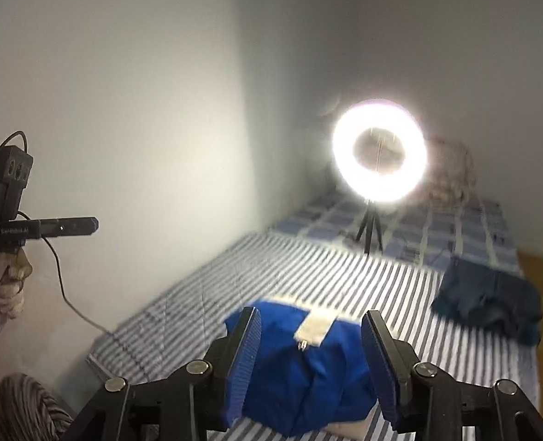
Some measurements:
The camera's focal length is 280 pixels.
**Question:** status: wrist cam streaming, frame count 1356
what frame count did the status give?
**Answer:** The frame count is 1356.

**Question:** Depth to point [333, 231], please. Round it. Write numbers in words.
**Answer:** Forty-one inches

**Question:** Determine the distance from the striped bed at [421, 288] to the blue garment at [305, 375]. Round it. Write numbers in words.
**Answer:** Seventeen inches

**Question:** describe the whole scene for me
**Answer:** A striped, bed-like surface sits next to a plain pale wall, with a blue garment lying in the middle and a darker heap of fabric on the right. A lit ring light on a small tripod stands toward the back. Dark gripper fingers show at the bottom, and part of another robot arm with a cable comes in from the left.

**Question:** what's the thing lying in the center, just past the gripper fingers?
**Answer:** a blue garment

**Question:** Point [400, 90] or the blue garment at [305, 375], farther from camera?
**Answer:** Point [400, 90]

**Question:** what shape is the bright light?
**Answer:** a round ring

